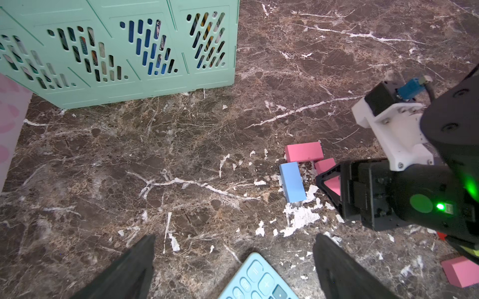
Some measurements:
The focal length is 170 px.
Express the calculator's location in a fingertip-centered frame whose axes match the camera (x forward, y right, z up). Units: millimetres. (138, 32, -124)
